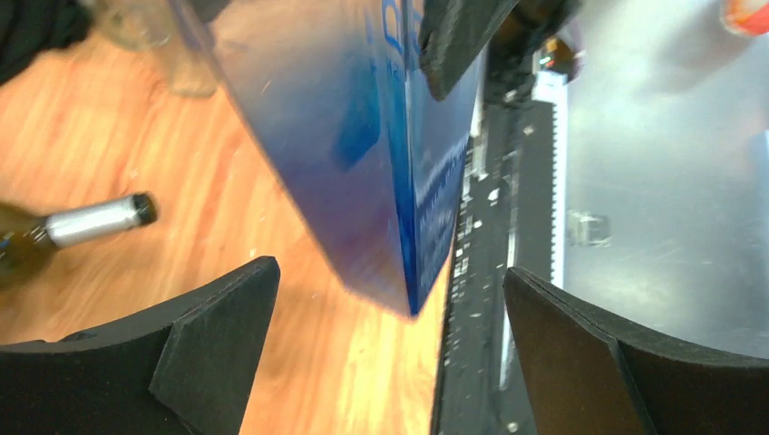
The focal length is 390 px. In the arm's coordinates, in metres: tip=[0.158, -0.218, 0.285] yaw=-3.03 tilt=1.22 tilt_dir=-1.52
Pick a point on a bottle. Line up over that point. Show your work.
Bottle: at (35, 235)
Where the gripper would land: (349, 325)
Gap right in the picture: about -0.249 m
Gap up in the picture: about 0.052 m
Picture right, in the arm's axes = (cos(yaw), sin(yaw)) = (cos(-3.03), sin(-3.03)) = (-0.994, -0.111)
Picture up, in the arm's axes = (-sin(yaw), cos(yaw)) = (0.111, -0.994)
Move = gap right * picture right + gap up * picture up = -0.249 * (-0.994, -0.111) + 0.052 * (0.111, -0.994) = (0.253, -0.024) m
Target = tip + move = (0.158, -0.218) + (0.253, -0.024) = (0.411, -0.242) m
Length of the move = sqrt(0.253^2 + (-0.024)^2) = 0.254 m
Already lined up (within 0.02 m)? 0.254 >= 0.02, so no
